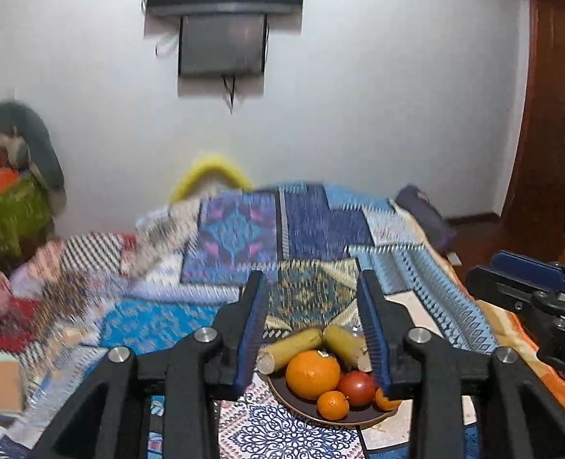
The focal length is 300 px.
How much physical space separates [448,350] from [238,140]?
1437mm

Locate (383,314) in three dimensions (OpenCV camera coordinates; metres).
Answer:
(0.033, 0.029, 0.092)

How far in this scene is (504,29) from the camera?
1270mm

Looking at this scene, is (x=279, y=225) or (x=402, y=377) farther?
(x=279, y=225)

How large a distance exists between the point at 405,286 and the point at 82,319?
2.626 feet

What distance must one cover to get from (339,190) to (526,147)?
1.822 m

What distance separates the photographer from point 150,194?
1434 mm

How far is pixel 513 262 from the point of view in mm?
148

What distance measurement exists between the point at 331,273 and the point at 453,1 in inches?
70.57

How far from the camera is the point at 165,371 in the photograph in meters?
0.074

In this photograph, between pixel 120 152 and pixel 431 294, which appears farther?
pixel 120 152

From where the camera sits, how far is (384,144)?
155.6 cm

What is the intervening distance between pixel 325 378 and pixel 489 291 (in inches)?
9.74

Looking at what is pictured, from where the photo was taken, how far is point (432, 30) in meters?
1.252

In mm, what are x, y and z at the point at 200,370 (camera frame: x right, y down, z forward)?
(-23, 38, 71)

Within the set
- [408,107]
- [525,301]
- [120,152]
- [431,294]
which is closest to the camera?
[525,301]

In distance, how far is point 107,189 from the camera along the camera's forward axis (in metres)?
1.368

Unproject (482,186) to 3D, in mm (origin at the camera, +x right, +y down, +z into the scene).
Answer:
(1497, -301, 1863)

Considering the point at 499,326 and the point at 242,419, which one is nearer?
the point at 242,419

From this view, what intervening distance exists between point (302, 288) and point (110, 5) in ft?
4.950

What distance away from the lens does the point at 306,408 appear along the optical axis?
31.5 cm

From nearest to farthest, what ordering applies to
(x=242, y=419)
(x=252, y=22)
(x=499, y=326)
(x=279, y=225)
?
(x=242, y=419) → (x=499, y=326) → (x=279, y=225) → (x=252, y=22)

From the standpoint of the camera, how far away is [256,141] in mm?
1423
